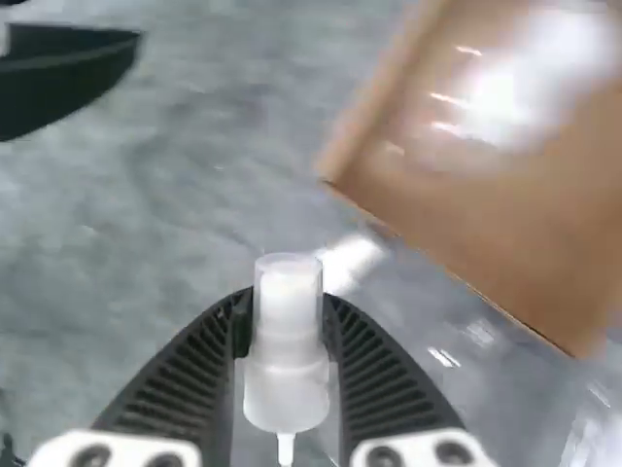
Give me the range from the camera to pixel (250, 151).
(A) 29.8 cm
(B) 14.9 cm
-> (A)
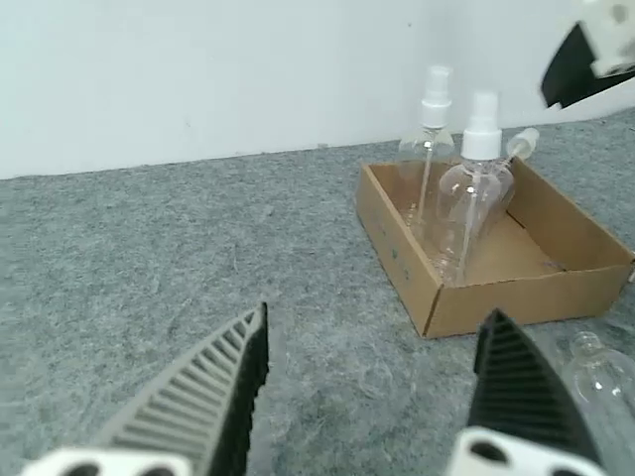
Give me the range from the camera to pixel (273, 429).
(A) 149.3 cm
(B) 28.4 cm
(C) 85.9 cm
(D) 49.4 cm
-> (B)
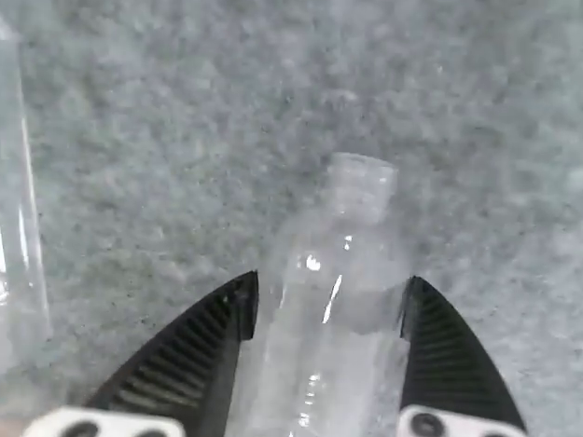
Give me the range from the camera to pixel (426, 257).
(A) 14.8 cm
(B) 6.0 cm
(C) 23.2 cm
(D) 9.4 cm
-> (A)
